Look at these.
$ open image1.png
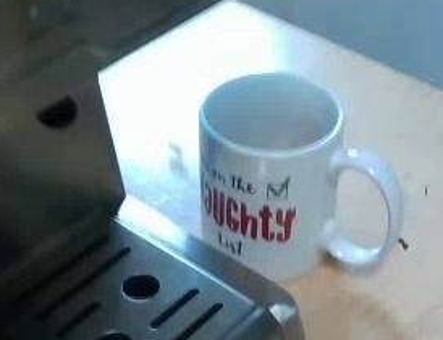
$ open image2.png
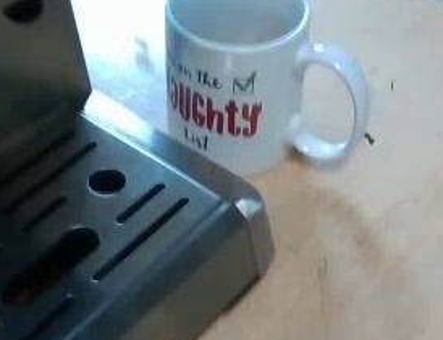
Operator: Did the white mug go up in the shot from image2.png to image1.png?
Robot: No
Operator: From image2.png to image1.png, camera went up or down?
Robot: Up
